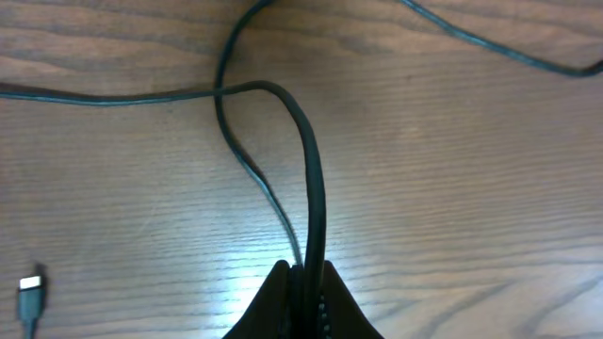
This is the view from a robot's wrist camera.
pixel <519, 134> depth estimate:
0.23m.
pixel <439, 128> depth estimate:
0.22m.
pixel <578, 59> depth estimate:
0.23m.
